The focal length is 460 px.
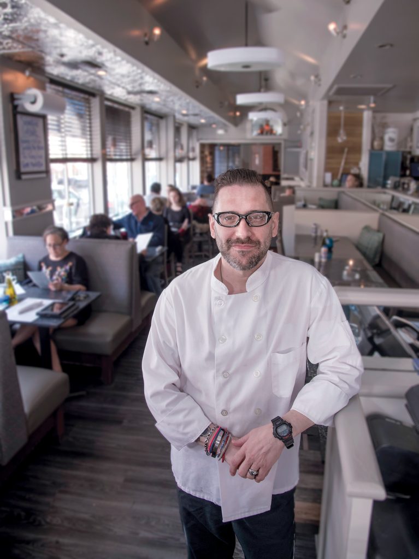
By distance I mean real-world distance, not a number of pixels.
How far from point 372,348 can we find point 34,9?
3.03 meters

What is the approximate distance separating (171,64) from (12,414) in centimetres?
563

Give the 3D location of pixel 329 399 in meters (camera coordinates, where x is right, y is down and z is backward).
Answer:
(0.30, 0.30, -1.13)

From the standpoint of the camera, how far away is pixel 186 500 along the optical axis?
1398mm

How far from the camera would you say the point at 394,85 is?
7.48m

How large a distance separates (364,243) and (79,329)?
12.4 ft

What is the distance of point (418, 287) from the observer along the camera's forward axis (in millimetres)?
4164

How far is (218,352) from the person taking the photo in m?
1.23

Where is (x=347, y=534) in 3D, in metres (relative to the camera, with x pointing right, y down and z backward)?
(0.30, 0.55, -0.99)

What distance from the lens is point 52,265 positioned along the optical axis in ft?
12.5

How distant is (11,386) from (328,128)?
406 inches

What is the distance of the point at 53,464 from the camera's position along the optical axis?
276 cm

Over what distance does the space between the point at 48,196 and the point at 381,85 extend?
569 centimetres

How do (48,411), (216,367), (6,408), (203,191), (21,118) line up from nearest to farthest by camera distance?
1. (216,367)
2. (6,408)
3. (48,411)
4. (21,118)
5. (203,191)

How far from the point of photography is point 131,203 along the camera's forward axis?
543 centimetres

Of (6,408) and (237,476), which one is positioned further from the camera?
(6,408)

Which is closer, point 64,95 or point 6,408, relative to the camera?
point 6,408

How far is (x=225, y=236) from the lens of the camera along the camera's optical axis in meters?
1.21

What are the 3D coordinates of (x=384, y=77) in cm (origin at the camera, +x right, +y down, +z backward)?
(260, -300, -683)

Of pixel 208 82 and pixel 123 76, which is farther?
pixel 208 82

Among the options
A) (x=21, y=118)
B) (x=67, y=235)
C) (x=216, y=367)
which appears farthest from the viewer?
(x=21, y=118)

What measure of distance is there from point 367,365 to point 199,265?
0.73m

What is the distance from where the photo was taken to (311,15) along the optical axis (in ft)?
22.5
